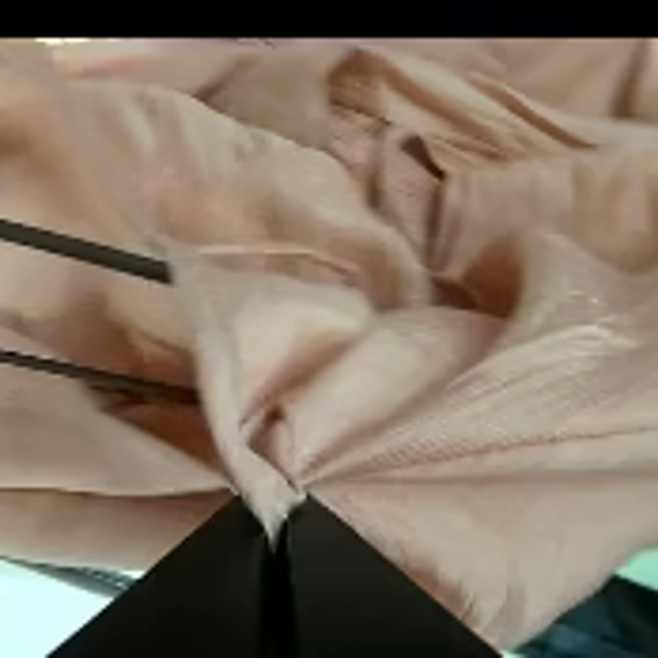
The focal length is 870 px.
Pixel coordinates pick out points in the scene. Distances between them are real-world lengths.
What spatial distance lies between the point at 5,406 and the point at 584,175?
0.992ft

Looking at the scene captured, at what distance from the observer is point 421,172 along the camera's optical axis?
0.434 meters

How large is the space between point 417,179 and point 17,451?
0.237 meters

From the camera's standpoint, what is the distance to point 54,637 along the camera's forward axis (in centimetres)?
46.0

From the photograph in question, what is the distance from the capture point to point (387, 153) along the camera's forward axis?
0.430 meters

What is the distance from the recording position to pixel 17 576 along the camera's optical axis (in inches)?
17.96

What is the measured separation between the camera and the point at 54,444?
41.5 centimetres

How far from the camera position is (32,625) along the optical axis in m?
0.459

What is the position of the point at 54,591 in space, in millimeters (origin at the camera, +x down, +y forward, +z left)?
(144, 457, 150)

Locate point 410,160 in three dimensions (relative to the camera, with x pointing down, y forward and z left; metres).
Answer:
(-0.081, 0.433, -0.039)

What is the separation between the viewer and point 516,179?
0.433 meters

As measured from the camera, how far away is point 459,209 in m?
0.431

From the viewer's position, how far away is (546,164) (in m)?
0.434

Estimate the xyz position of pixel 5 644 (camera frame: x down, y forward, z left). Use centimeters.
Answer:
(17.5, 45.8, 17.9)
